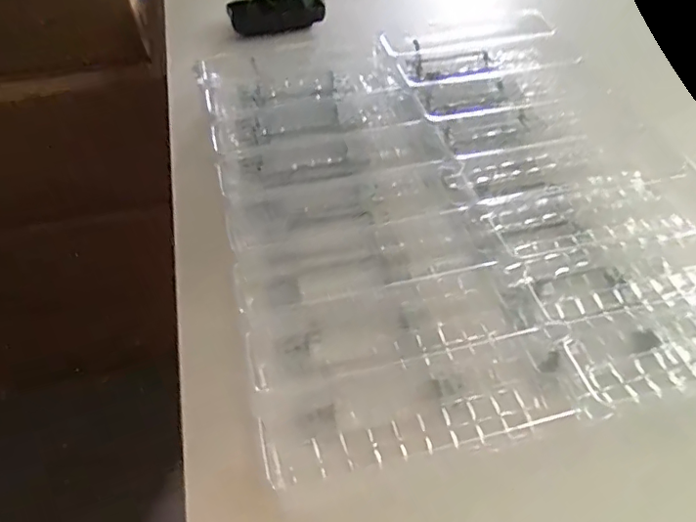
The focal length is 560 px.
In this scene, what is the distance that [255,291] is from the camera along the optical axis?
1.208 feet

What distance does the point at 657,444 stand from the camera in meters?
0.300

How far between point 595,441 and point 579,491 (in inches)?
1.14

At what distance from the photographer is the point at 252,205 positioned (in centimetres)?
42.4

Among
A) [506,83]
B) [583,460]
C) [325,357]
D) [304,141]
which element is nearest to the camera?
[583,460]

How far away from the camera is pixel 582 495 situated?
29.4cm

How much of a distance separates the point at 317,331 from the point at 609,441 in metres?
0.187

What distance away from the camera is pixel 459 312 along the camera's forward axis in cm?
36.3

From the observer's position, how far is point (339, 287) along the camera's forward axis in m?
0.389

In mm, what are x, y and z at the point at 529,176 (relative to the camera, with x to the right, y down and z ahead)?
(145, -67, 443)

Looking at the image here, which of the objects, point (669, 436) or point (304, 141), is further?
point (304, 141)

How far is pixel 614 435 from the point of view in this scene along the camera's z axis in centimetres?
30.2

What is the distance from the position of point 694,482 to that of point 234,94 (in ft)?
1.520

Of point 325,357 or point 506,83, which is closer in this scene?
point 325,357

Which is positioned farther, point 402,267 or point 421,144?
point 421,144

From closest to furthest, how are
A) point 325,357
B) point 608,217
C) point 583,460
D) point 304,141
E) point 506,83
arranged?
point 583,460 < point 325,357 < point 608,217 < point 304,141 < point 506,83

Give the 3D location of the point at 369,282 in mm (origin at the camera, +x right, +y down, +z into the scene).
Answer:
(16, 16, 391)

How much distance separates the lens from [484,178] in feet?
1.416

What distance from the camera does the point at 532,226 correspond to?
395 millimetres

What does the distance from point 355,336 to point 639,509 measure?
0.191 m

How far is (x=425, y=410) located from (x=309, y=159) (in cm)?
22.2

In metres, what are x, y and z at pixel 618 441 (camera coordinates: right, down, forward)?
(0.151, 0.101, 0.301)
